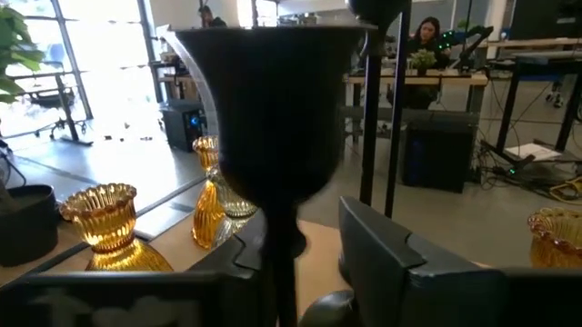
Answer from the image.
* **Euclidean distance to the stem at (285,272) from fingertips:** 38 millimetres
